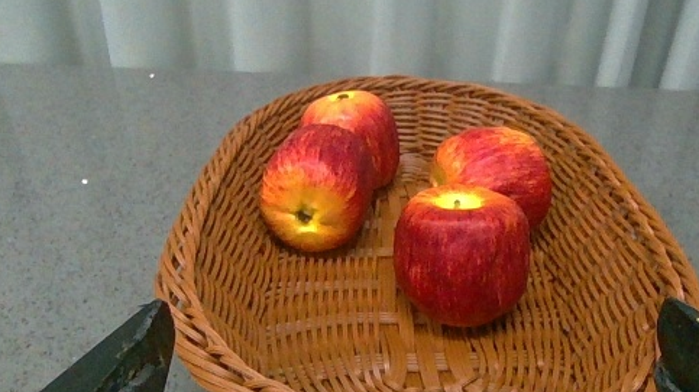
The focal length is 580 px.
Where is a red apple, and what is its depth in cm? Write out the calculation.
Location: (356, 110)
Edge pixels: (324, 96), (398, 161)
Size in pixels = √((398 - 324)² + (161 - 96)²) = 98 px
Physical size ≈ 6.7 cm
Distance from the camera = focal length · physical size / size in pixels = 580 · 6.7 / 98 = 39.7 cm
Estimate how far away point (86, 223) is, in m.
0.395
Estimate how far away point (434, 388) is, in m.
0.257
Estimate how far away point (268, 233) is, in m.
0.347
